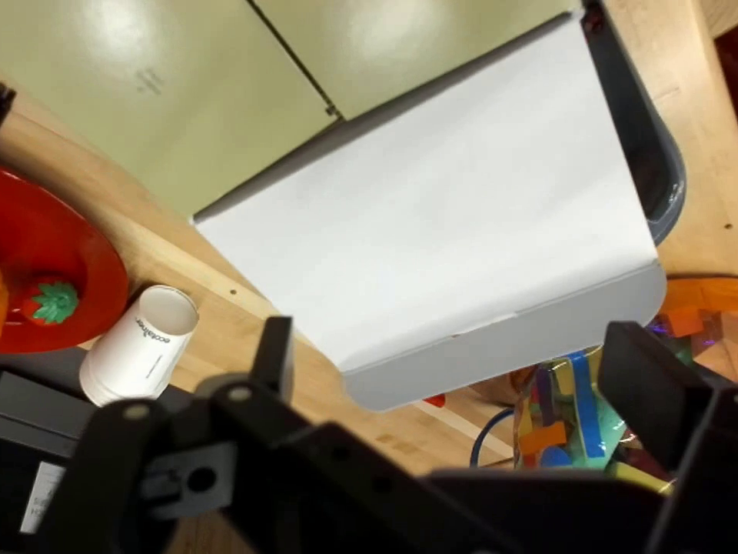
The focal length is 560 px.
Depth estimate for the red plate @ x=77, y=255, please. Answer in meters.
About 0.452 meters
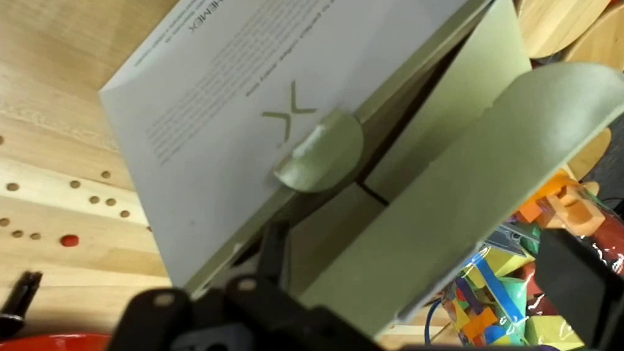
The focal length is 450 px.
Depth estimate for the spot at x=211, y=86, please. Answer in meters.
About 0.198 meters
